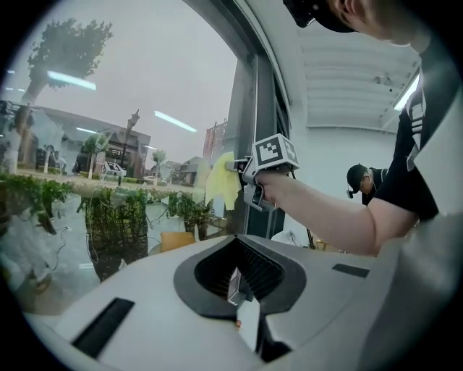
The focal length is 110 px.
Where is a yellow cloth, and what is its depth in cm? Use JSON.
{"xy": [222, 182], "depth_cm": 34.0}
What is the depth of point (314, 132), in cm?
198.6
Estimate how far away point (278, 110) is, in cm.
78.4
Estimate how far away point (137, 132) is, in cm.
25.5
